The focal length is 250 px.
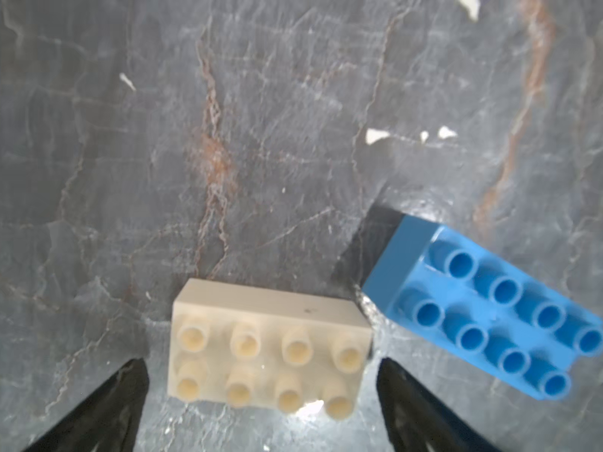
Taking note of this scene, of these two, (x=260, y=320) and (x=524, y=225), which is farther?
(x=524, y=225)

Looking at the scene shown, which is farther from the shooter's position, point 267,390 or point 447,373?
point 447,373

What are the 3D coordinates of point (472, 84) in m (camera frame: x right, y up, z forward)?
(0.056, 0.044, 0.094)

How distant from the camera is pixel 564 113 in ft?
0.330

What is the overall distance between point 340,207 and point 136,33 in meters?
0.086

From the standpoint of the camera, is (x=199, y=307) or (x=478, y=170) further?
(x=478, y=170)

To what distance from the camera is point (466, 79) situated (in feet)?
0.306

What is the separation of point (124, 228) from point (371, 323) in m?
0.100

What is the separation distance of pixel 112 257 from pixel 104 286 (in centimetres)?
1.2

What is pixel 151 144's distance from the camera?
81 mm

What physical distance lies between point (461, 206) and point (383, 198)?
0.095ft

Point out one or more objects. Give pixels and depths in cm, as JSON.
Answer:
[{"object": "white lego brick", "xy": [270, 344], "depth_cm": 7.8}, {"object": "blue brick", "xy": [485, 309], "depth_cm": 8.6}]

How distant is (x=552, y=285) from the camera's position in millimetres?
112

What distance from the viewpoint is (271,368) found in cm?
8.0

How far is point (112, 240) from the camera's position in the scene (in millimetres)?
84

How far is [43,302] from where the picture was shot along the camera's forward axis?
0.084 m

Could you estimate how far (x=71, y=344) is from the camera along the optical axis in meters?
0.089

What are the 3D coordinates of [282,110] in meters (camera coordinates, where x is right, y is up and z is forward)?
(-0.007, 0.036, 0.086)
